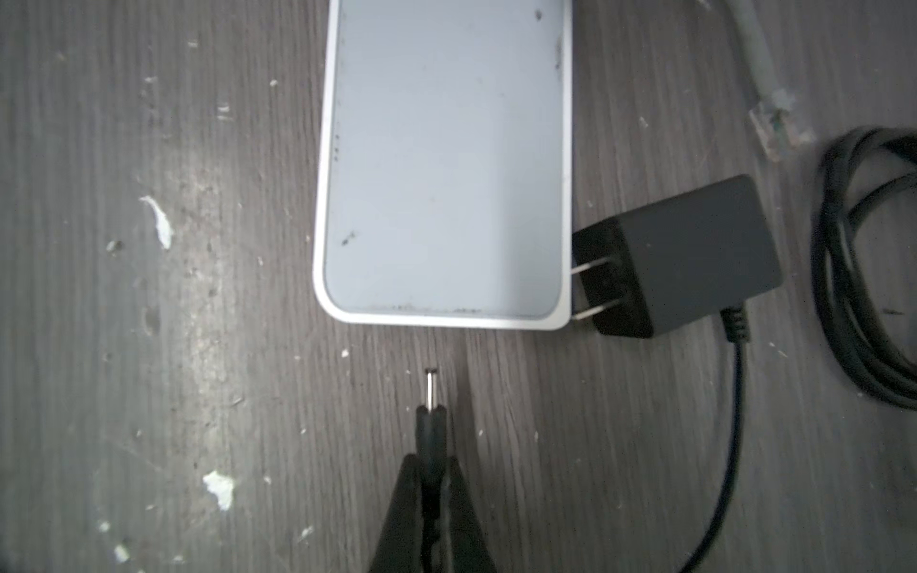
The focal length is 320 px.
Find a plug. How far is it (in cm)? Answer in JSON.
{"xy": [676, 259], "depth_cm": 9.3}
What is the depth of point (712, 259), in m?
0.10
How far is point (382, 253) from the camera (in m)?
0.09
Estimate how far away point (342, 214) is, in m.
0.09
